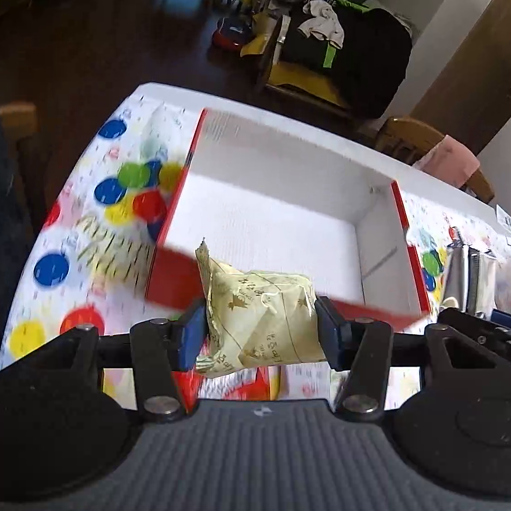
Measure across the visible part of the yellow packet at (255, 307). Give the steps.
Physical span: about 4.5 cm
Opposite edges: (207, 308), (314, 307)
Span in the image = sqrt((314 - 207)^2 + (308 - 307)^2) = 107 px
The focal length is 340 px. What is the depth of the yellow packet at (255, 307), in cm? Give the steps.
Depth = focal length * physical span / span in the image = 340 * 4.5 / 107 = 14.3 cm
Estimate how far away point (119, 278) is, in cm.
33.1
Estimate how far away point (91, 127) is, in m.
1.435
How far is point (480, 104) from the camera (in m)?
2.151
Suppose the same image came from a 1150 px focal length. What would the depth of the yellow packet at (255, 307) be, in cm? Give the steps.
Depth = focal length * physical span / span in the image = 1150 * 4.5 / 107 = 48.4 cm
